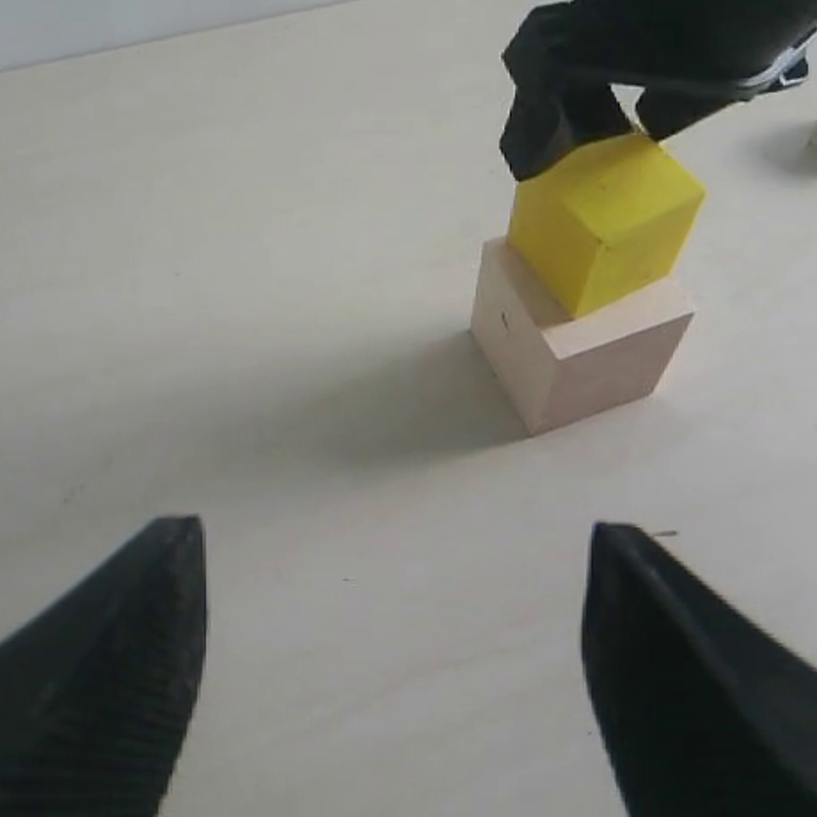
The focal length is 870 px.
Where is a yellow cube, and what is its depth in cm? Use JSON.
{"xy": [602, 222], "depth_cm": 38.3}
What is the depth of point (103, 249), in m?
0.54
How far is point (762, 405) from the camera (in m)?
0.49
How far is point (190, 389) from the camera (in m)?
0.49
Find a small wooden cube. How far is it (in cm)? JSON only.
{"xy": [563, 368], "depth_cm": 42.3}
